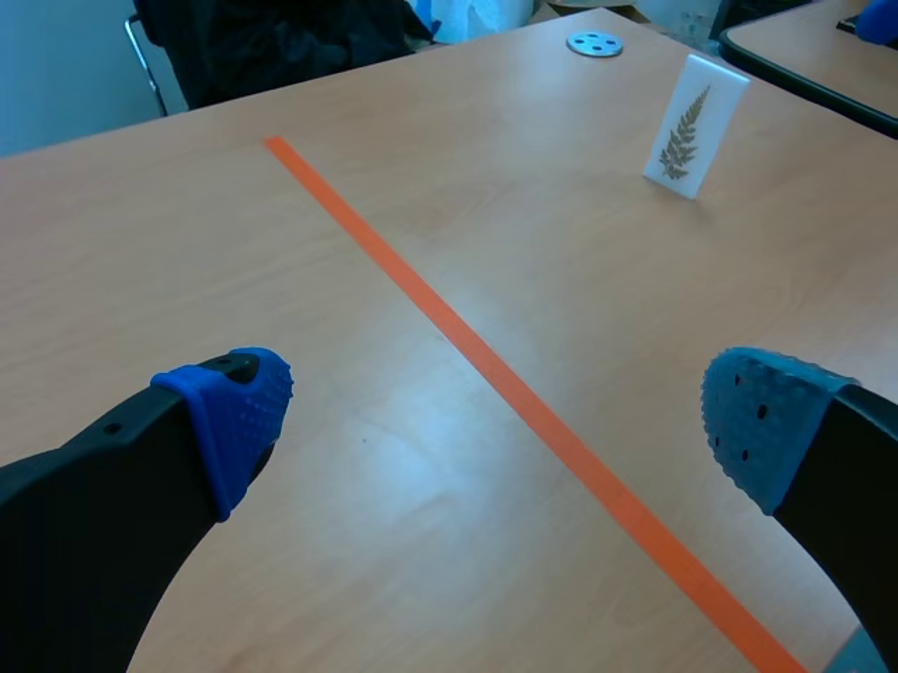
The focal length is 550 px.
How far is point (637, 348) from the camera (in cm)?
39.9
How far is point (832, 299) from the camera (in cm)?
44.4
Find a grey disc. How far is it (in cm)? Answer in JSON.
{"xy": [599, 45], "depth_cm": 72.9}
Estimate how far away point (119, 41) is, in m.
0.89
